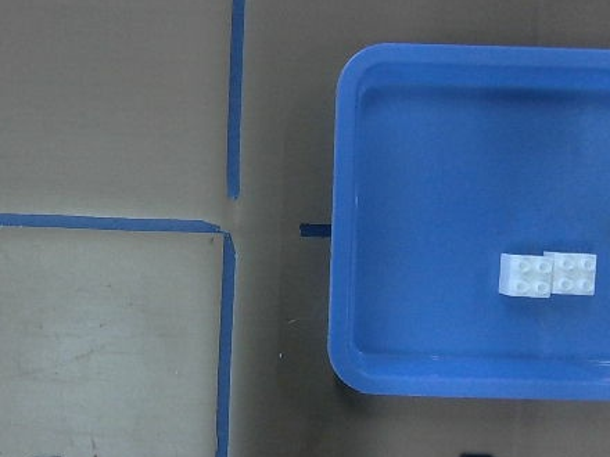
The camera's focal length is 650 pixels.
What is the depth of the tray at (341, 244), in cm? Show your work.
Physical size: about 25.4 cm
Edge pixels: (490, 398), (499, 48)
Apparent size = sqrt((499 - 490)^2 + (398 - 48)^2) = 350 px
Depth = focal length * physical size / apparent size = 650 * 25.4 / 350 = 47.2 cm
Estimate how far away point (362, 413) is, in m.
0.534
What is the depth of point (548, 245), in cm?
51.6
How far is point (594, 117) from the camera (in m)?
0.501
